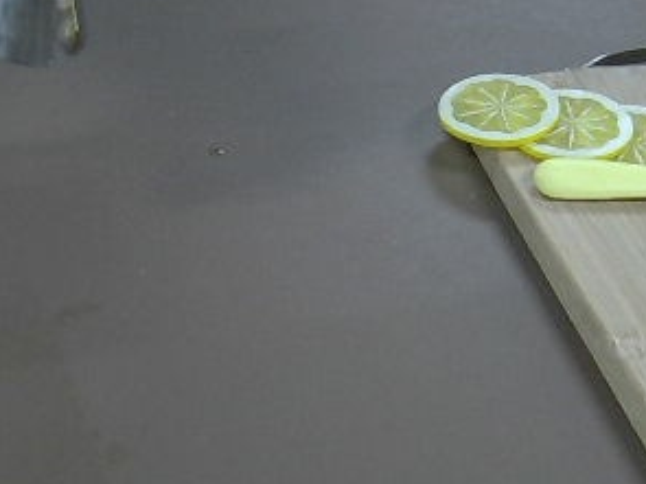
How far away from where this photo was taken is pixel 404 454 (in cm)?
39.1

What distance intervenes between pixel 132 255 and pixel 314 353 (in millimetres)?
100

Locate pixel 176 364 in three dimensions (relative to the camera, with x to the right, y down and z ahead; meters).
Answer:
(-0.061, 0.051, 0.416)

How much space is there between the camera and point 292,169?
51.1 centimetres

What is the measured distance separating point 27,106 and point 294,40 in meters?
0.159

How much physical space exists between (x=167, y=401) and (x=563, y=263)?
0.598 ft

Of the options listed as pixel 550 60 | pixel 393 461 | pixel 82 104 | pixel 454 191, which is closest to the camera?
pixel 393 461

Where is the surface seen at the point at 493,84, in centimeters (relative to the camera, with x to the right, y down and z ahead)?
(8.6, -8.0, 53.3)

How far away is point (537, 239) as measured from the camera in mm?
469

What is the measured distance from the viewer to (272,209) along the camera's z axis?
490 mm

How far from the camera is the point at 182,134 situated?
1.729 ft

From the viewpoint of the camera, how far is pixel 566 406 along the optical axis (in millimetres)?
414

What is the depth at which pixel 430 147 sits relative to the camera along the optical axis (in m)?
0.531

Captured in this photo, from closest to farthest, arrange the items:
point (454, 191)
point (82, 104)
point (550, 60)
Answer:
1. point (454, 191)
2. point (82, 104)
3. point (550, 60)

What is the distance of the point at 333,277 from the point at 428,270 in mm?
43

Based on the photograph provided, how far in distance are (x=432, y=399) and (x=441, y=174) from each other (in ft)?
0.468

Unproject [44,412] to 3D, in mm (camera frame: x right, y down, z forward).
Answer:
(-111, 68, 393)

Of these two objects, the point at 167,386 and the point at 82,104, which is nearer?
the point at 167,386

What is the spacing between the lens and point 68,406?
0.396 meters

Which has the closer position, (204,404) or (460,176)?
(204,404)

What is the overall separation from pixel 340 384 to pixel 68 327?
0.389ft

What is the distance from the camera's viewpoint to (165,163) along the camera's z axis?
510mm
